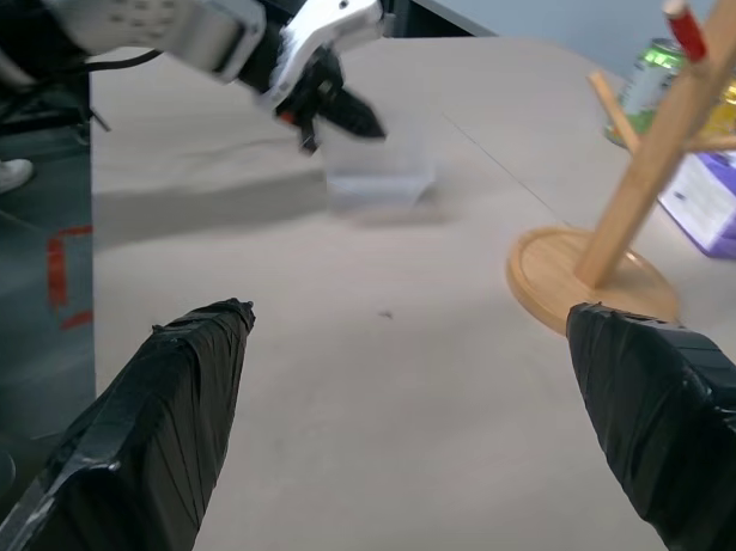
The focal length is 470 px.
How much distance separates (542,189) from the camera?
46.2cm

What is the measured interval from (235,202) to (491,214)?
22.1 cm

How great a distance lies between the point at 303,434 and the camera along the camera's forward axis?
24.1cm

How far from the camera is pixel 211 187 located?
39.3 centimetres

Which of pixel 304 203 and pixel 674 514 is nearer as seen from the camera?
pixel 674 514

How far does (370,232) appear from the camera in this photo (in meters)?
0.376

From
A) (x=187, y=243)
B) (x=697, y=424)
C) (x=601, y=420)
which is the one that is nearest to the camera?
(x=697, y=424)

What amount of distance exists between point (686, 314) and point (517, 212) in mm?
154

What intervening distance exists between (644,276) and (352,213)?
0.761 feet

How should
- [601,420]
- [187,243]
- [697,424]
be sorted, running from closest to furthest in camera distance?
[697,424], [601,420], [187,243]

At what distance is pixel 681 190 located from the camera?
0.443 metres

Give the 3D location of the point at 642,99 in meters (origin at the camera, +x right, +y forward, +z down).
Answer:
(0.301, 0.518, -0.193)

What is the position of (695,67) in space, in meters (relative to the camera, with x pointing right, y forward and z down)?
(0.176, 0.253, -0.112)

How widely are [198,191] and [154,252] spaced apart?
78 millimetres

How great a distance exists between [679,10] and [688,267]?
251 millimetres

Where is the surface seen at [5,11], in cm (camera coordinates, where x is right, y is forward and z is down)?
(-20.6, 26.0, -15.0)

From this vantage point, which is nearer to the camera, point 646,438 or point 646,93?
point 646,438

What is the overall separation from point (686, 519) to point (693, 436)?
0.013 metres

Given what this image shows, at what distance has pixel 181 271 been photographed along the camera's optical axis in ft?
1.048

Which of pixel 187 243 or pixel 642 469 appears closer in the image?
pixel 642 469

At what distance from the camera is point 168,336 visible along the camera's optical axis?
0.075 metres

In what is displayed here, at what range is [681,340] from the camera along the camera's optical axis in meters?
0.073

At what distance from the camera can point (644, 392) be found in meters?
0.074
